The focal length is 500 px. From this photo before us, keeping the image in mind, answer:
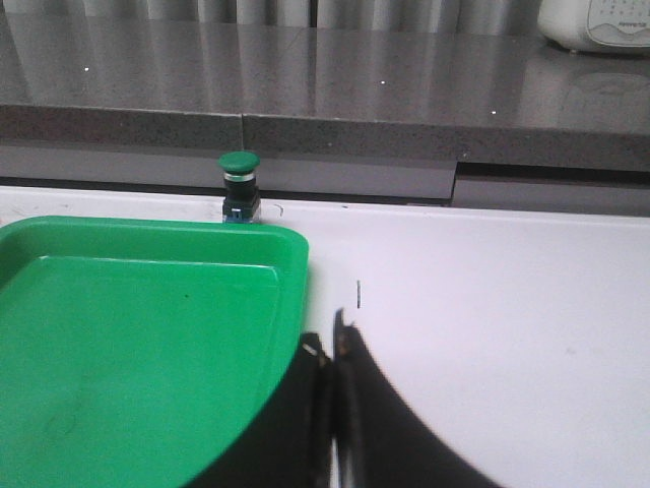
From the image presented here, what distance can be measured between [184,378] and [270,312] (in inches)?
3.34

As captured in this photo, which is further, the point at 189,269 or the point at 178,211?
the point at 178,211

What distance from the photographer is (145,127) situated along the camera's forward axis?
20.37 inches

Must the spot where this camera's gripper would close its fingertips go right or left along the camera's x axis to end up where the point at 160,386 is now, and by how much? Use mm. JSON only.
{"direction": "left", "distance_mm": 103}

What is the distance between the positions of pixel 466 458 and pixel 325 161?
332 millimetres

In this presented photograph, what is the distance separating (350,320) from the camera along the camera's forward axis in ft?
1.244

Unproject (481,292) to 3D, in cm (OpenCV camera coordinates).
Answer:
(13.3, 5.0, 41.5)

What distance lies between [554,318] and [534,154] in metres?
0.192

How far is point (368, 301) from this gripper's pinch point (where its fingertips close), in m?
0.288

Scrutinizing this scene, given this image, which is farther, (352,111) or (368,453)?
(352,111)

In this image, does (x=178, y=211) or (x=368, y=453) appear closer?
(x=368, y=453)

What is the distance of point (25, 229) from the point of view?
0.427 m

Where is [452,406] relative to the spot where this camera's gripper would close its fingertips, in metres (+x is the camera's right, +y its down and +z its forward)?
(0.078, 0.075, 0.194)

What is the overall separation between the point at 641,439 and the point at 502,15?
0.939 meters

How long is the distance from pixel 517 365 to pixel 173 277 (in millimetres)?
272

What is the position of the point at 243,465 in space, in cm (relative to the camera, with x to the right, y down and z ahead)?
(-1.0, 3.0, 6.6)

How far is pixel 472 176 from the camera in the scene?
1.762ft

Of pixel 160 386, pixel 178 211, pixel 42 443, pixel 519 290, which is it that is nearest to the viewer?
pixel 42 443

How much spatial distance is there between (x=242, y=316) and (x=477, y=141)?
29.6cm

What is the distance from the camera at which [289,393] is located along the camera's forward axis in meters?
0.085

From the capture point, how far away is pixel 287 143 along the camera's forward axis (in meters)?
0.519

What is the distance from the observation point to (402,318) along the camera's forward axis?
383 millimetres

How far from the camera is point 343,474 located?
86mm

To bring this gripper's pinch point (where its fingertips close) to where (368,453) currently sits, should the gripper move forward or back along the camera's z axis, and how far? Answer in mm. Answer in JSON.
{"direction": "back", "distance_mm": 49}

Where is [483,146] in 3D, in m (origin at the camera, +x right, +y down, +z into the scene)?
(0.164, -0.086, 0.507)

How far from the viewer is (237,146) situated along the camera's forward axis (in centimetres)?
52.2

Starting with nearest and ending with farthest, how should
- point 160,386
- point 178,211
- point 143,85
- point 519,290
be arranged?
point 160,386, point 519,290, point 178,211, point 143,85
